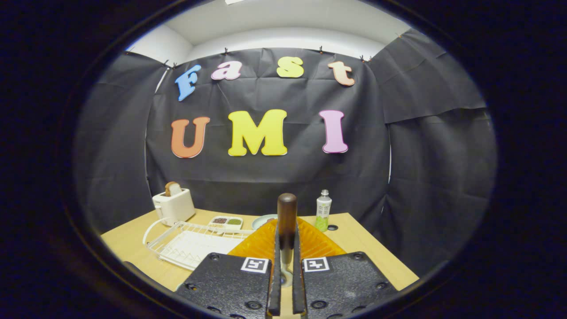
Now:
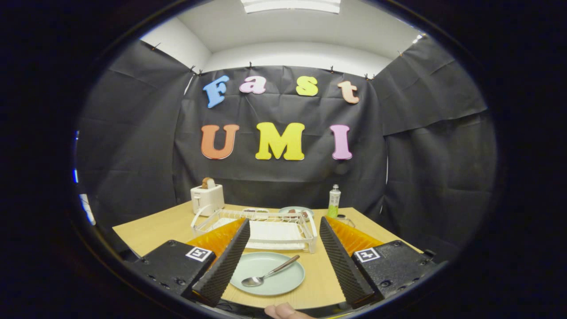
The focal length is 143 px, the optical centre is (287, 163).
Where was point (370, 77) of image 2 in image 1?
[366, 59]
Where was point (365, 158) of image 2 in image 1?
[364, 151]
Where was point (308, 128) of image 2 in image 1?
[291, 115]
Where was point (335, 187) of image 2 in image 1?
[324, 193]
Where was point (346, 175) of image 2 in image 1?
[340, 172]
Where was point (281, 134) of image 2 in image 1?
[257, 124]
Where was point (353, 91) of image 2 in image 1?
[347, 72]
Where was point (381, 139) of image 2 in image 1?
[383, 128]
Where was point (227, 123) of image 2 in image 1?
[197, 116]
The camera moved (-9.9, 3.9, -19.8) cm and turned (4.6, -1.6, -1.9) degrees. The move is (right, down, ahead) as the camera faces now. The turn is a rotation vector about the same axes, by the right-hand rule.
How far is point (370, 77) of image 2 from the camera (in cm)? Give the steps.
Match in image 1: (366, 59)
Lens distortion: too large to triangulate
Estimated depth ≈ 106.3 cm
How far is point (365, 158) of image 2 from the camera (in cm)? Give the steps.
Match in image 1: (364, 151)
Lens distortion: too large to triangulate
Estimated depth ≈ 101.9 cm
